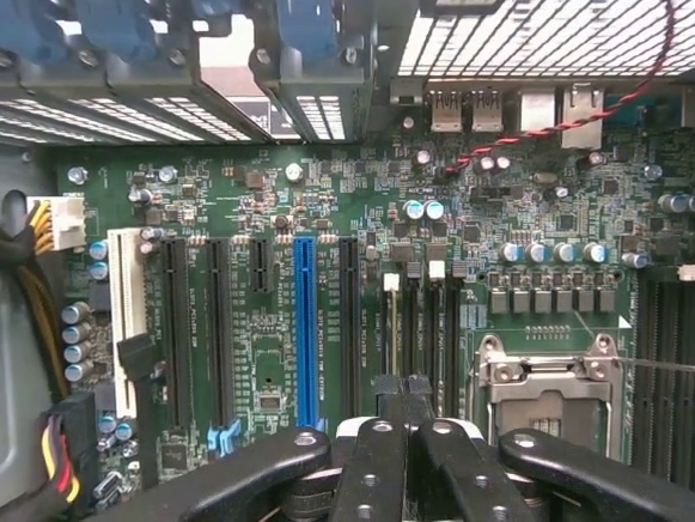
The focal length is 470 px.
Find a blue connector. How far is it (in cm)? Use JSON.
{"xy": [305, 252], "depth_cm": 21.6}
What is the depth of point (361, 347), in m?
0.23
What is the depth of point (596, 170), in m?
0.22
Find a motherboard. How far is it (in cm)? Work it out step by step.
Location: (287, 273)
Opposite edges: (66, 321), (637, 288)
Apparent size = sqrt((637 - 66)^2 + (321 - 288)^2) = 572 px
Actual size ≈ 27.1 cm
Distance = focal length * actual size / apparent size = 470 * 27.1 / 572 = 22.3 cm
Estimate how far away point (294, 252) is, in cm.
21.7
